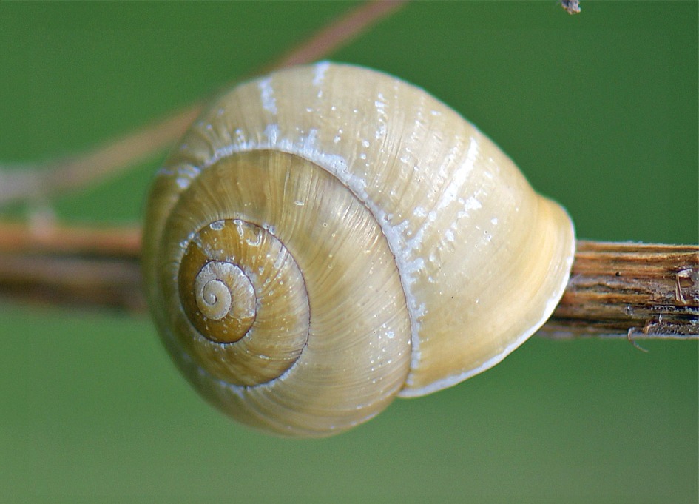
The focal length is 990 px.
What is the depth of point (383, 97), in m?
0.047
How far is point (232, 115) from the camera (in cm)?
4.7
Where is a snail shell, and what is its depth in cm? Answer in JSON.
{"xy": [342, 249], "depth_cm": 4.5}
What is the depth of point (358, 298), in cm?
4.5
